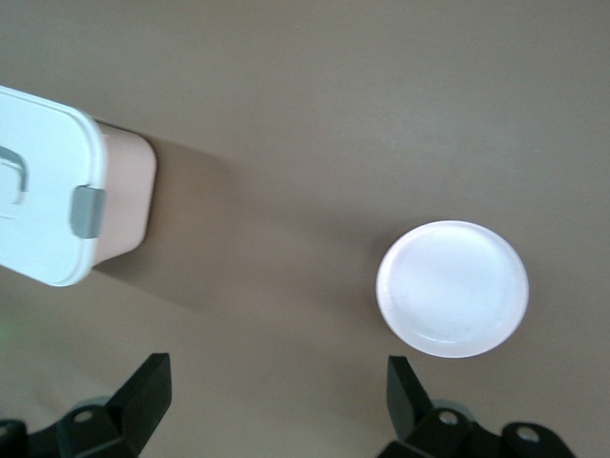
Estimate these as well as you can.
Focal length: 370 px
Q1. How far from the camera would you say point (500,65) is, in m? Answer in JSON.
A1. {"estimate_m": 0.443}

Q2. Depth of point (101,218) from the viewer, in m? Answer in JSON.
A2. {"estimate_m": 0.473}

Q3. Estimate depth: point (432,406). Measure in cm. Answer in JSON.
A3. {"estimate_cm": 11.7}

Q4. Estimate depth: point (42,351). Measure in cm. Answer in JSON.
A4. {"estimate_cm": 72.6}

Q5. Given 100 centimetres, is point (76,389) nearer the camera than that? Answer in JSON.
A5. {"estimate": true}

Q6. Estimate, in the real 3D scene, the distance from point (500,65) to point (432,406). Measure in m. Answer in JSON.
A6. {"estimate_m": 0.458}

